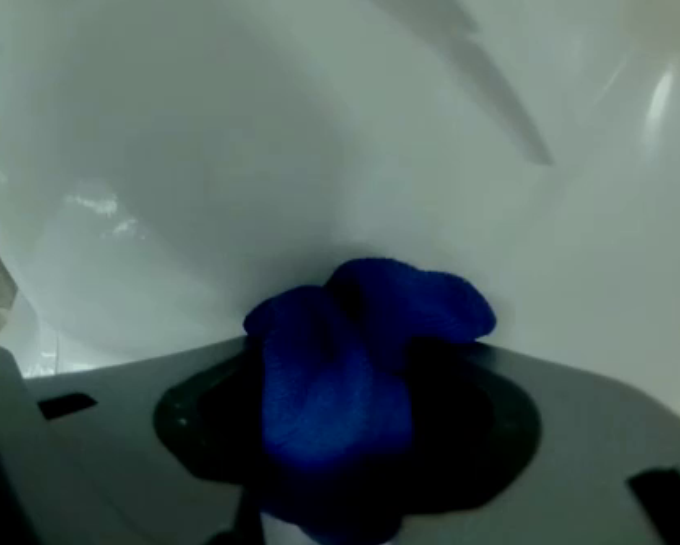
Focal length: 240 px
[request] In this picture, how far from the camera is pixel column 287, row 15? In centimeters, please. Reply in plain English.
[reply] About 5.4 cm.
[request] i need the depth for pixel column 116, row 301
In centimeters, please. Reply in plain English.
[reply] That's 8.8 cm.
[request] Pixel column 186, row 222 from pixel column 184, row 20, distance? In centimeters, please. Reply in plain English.
[reply] They're about 7.4 cm apart.
[request] Is pixel column 296, row 251 more than 20 cm from where the picture was taken?
[reply] no
